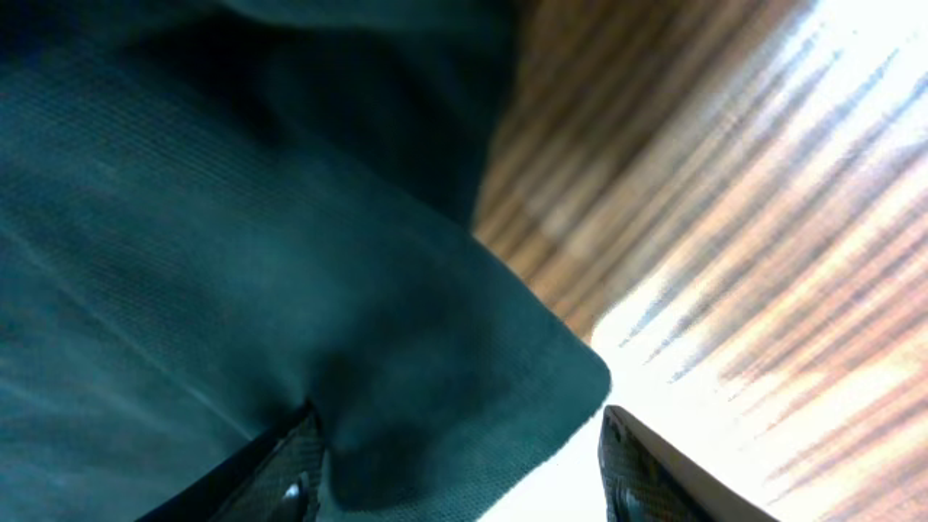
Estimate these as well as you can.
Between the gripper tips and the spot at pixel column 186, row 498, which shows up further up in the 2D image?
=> the gripper tips
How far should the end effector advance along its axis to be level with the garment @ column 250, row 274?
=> 0.015 metres
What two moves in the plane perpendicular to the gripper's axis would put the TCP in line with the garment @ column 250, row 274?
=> 0.043 metres to the left, 0.027 metres up
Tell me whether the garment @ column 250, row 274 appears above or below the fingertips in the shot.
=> above
